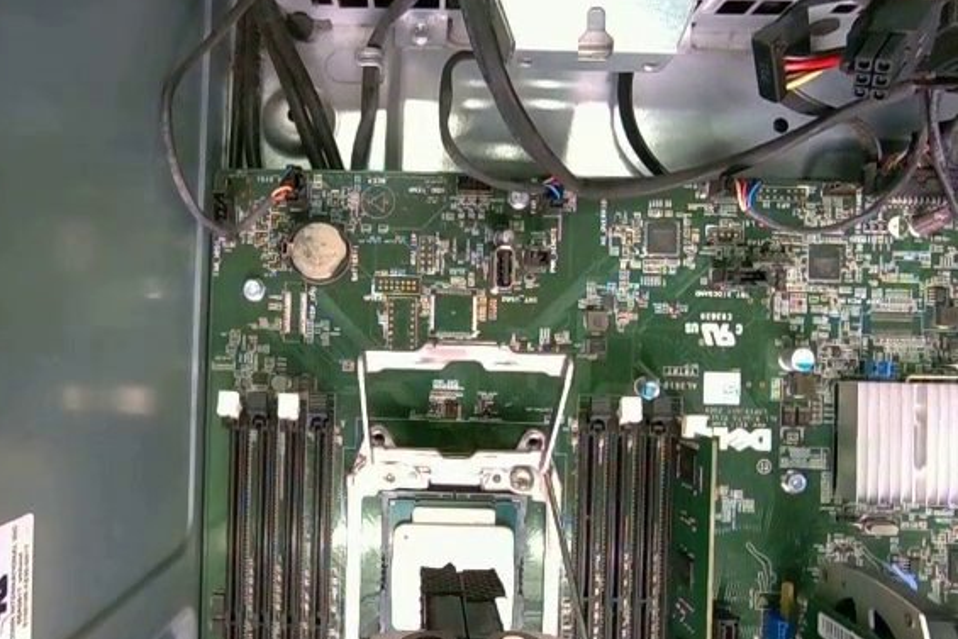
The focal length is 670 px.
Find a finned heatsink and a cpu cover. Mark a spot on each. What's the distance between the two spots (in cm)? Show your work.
Finned heatsink: at (894, 443), depth ≈ 22.6 cm
Cpu cover: at (509, 360), depth ≈ 24.0 cm
Difference in the image plane ≈ 13.3 cm
Depth difference = 24.0 − 22.6 = 1.4 cm
Total distance = √(difference in the image plane² + depth difference²) = √(13.3² + 1.4²) = 13.4 cm
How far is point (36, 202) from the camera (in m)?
0.14
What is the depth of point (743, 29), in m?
0.25
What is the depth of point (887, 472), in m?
0.23
